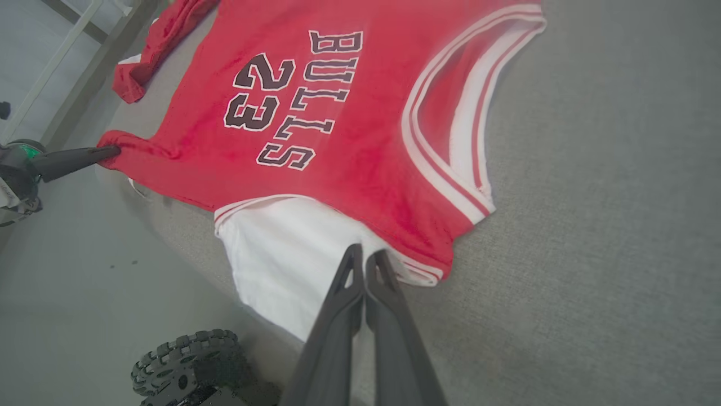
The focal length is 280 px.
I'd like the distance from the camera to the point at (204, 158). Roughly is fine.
The estimated depth of the point at (204, 158) from the camera is 12 in.
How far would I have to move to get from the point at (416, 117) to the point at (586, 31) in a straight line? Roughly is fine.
From the point at (416, 117) to the point at (586, 31) it is 5 in.
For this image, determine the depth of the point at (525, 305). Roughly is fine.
The point at (525, 305) has a depth from the camera of 6 in.
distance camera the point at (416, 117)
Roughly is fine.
The estimated depth of the point at (416, 117) from the camera is 8 in.
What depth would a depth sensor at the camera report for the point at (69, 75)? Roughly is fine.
The point at (69, 75) lies at roughly 48 in from the camera.
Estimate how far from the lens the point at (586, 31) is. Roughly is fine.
Judging by eye, the point at (586, 31) is 7 in from the camera.
